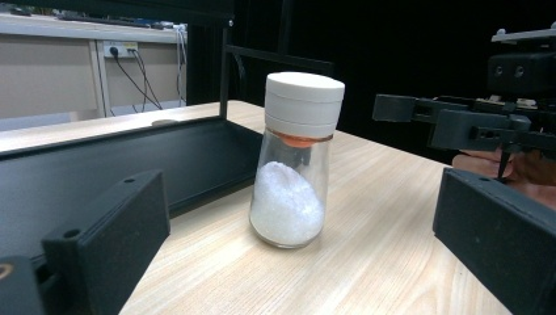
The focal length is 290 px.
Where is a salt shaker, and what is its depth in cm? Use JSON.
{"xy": [303, 96], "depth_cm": 18.8}
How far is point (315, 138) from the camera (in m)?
0.21
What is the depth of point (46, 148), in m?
0.35
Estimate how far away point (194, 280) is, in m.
0.21
